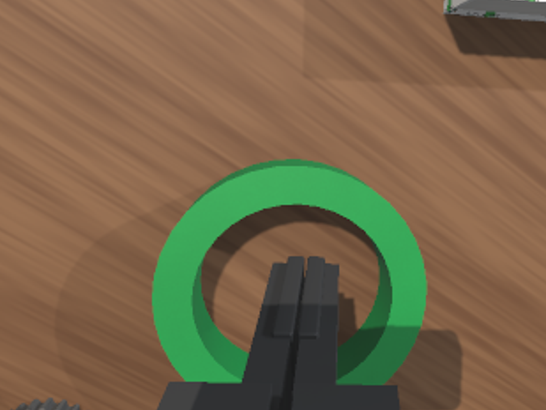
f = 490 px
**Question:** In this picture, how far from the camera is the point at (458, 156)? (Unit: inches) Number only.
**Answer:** 8

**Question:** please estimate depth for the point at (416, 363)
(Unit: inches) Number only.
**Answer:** 9

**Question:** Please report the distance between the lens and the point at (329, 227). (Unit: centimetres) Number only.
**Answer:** 21

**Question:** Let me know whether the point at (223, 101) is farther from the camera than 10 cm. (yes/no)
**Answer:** yes

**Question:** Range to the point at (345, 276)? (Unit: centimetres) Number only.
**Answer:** 21

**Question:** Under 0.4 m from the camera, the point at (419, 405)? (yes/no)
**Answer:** yes

